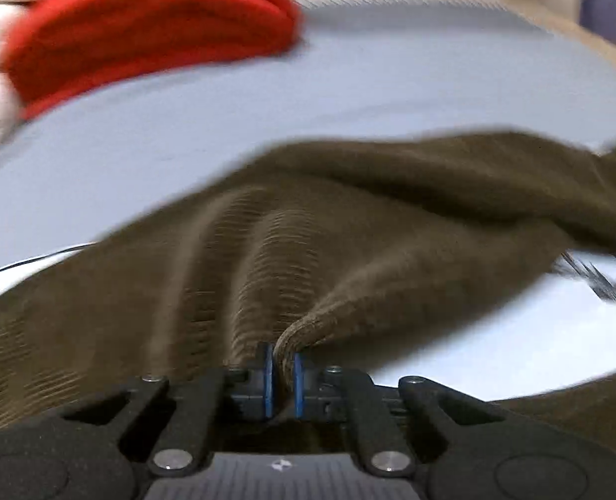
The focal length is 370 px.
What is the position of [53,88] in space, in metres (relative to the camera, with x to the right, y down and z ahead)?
(-0.489, -0.324, 0.554)

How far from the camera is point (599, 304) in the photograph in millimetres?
222

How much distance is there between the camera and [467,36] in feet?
2.161

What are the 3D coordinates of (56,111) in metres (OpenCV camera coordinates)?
(-0.464, -0.265, 0.545)

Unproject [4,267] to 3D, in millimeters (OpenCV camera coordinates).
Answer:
(-327, 16, 304)

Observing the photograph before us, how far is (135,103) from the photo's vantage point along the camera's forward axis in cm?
50.8

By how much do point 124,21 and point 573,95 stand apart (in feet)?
2.506

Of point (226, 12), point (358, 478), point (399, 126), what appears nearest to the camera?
point (358, 478)

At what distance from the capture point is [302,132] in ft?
1.327

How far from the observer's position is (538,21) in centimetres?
84.7

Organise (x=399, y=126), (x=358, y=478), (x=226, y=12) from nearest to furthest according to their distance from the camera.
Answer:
(x=358, y=478)
(x=399, y=126)
(x=226, y=12)

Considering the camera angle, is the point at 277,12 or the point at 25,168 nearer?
the point at 25,168

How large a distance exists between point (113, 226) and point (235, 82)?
1.019ft

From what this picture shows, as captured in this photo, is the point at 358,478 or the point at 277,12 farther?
the point at 277,12

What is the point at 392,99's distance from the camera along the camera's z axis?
44.9 cm

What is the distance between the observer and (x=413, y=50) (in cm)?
58.1

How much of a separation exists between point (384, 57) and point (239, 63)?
243 mm

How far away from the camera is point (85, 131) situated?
472 mm

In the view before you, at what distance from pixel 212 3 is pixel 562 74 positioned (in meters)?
0.646

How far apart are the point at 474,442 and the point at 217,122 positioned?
45.0 cm

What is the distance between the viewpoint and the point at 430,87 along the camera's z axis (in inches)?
18.58

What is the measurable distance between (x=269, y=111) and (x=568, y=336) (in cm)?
40.5

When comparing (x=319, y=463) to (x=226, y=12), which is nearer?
(x=319, y=463)
